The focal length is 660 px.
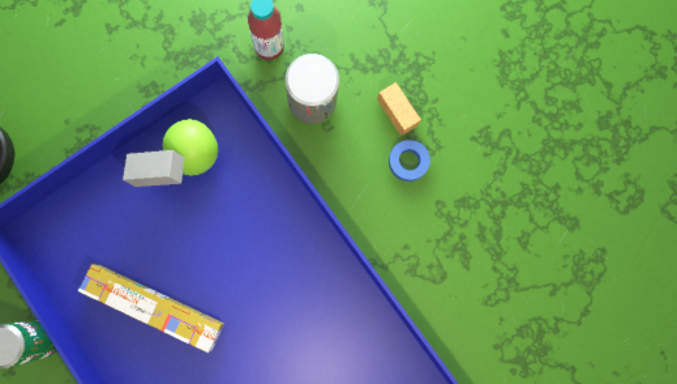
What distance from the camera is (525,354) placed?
961mm

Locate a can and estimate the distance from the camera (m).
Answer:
(16, 344), 0.804 m

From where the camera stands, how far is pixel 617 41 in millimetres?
1035

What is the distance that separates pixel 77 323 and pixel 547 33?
0.83 m

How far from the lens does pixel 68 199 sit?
962mm

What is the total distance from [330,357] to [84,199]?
428 millimetres

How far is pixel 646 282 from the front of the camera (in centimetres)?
98.3

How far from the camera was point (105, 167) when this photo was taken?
3.184ft

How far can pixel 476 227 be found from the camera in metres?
0.98

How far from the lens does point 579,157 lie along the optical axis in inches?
39.58

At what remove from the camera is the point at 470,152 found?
1.00m

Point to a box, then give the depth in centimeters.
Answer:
[151, 307], 90.7 centimeters

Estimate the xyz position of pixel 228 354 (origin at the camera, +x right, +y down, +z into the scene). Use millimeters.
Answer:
(-156, 230, 941)

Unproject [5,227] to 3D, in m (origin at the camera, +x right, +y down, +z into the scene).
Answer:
(-0.487, 0.052, 0.952)
